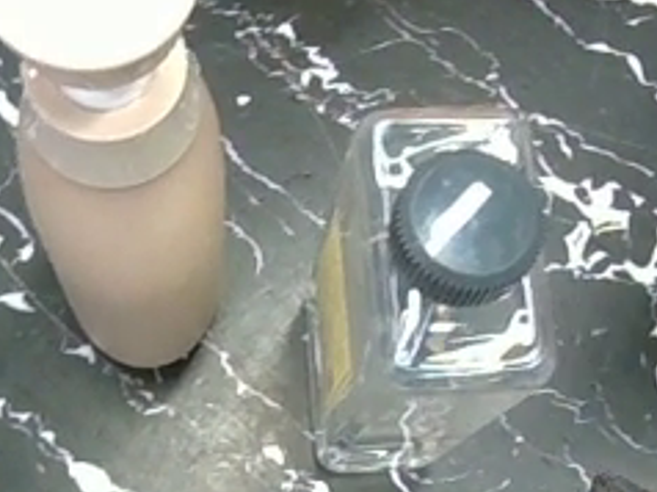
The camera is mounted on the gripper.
Prompt: Set the gripper width for the dark cap at <470, 219>: how wide is it?
[A] 71 mm
[B] 36 mm
Response: [B] 36 mm

Prompt: From the camera, how far is the dark cap at <470, 219>?
[A] 494 mm
[B] 247 mm
Response: [B] 247 mm

